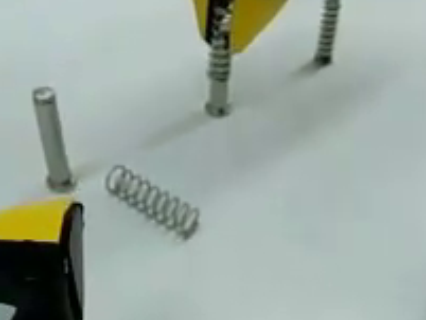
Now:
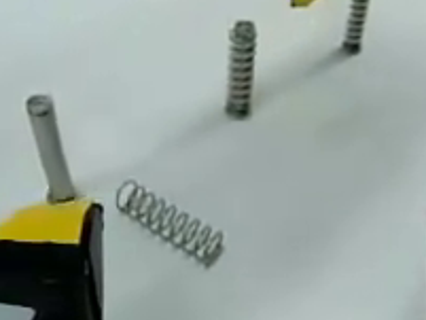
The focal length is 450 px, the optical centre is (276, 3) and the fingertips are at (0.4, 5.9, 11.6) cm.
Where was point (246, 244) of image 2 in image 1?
[224, 223]
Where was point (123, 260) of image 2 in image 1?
[107, 240]
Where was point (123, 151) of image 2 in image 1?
[113, 142]
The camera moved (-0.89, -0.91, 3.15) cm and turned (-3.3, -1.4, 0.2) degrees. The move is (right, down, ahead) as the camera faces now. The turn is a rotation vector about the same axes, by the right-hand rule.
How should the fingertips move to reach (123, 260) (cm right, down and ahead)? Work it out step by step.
In image 1: (107, 240)
Lens distortion: too large to triangulate
Depth by eye ≈ 15.7 cm
Right of the camera ≈ -6.4 cm
Down from the camera ≈ 10.7 cm
From the fingertips = (right, down, depth) − fingertips = (-6.4, 10.7, 15.7) − (0.4, 5.9, 11.6) = (-6.8, 4.8, 4.1) cm
Between the fingers? no
